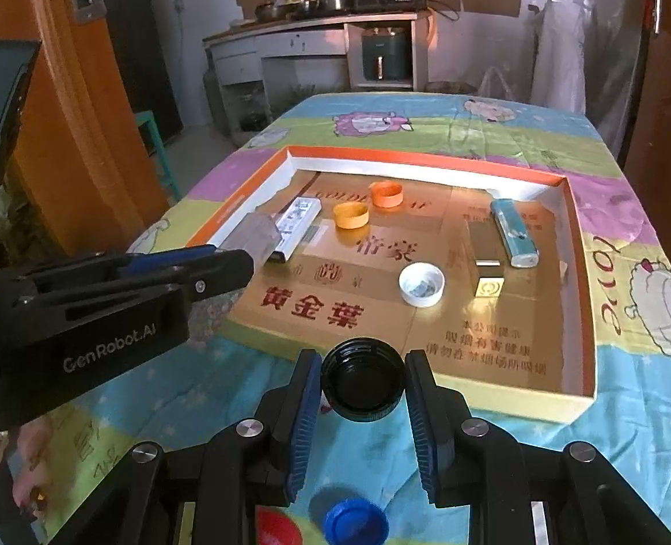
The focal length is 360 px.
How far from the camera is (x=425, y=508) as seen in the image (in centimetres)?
14.4

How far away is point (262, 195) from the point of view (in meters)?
0.355

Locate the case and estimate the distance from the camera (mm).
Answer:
(260,234), 190 mm

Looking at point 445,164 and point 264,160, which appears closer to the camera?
point 445,164

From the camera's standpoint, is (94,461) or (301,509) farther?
(94,461)

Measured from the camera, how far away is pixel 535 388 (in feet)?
0.581

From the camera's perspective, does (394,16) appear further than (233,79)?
No

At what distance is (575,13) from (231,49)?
1.698m

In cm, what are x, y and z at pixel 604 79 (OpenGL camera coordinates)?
(113.9, 83.9, -103.4)

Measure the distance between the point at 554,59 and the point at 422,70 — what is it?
0.746m

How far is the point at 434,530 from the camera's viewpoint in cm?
13.4

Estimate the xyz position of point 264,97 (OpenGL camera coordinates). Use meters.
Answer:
(-0.436, 1.018, -1.883)

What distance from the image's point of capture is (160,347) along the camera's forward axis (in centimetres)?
10.0

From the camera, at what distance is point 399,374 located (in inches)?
4.73

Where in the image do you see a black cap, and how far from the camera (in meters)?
[364,386], 0.121 meters

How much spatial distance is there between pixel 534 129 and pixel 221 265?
48.5 centimetres

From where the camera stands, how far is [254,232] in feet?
0.616

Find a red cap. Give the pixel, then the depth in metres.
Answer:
(277, 536), 0.134 metres

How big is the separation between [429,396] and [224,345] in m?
0.183

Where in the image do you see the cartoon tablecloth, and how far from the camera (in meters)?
(655,392), 0.150 meters

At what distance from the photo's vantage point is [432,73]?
1.789 m

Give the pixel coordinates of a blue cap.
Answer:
(356,519)
